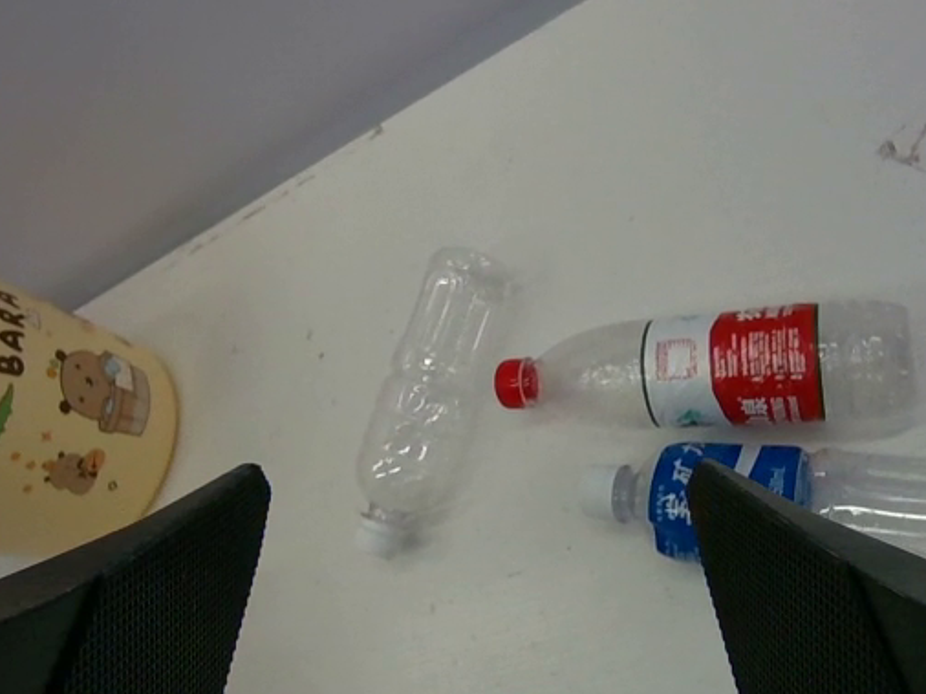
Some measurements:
<question>Which is farther from the tips of the gripper's fingers, the red cap at (516, 379) or the red-label at (765, 354)?</question>
<answer>the red cap</answer>
<question>Is the red cap at (516, 379) to the left or right of the blue label at (776, 467) in the image?</question>
<answer>left</answer>
<question>camera fixed. does the bottle at (833, 361) move left or right to get centred horizontally?</question>
<answer>left</answer>
<question>In the displayed image, does the bottle at (833, 361) lie down or up relative to the blue label at (776, 467)?</question>
<answer>up</answer>
